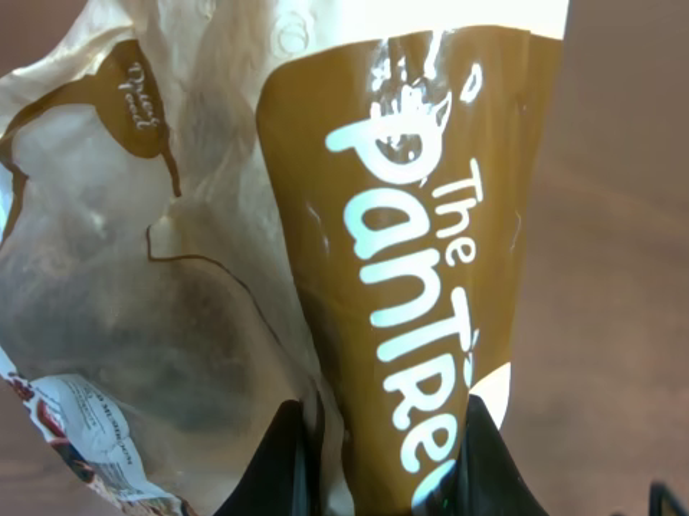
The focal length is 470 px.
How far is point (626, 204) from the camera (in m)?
0.903
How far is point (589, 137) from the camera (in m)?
0.814
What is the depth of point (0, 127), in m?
0.106
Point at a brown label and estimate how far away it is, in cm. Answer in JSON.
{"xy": [399, 117], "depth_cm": 5.8}
